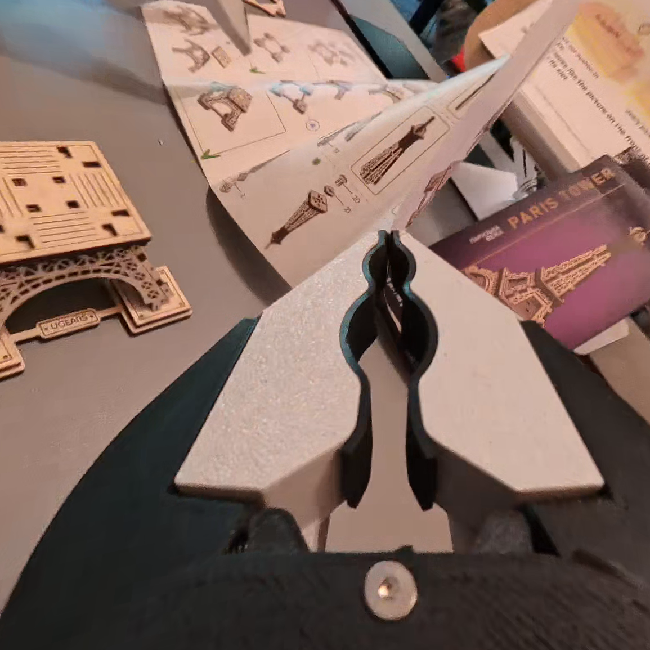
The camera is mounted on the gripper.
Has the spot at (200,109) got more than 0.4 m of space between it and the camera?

nope

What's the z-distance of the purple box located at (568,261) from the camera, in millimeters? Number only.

246

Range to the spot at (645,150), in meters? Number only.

0.273

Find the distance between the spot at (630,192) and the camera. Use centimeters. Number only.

25.4

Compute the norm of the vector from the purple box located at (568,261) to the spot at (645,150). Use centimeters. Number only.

11.8

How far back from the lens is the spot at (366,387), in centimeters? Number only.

8.1

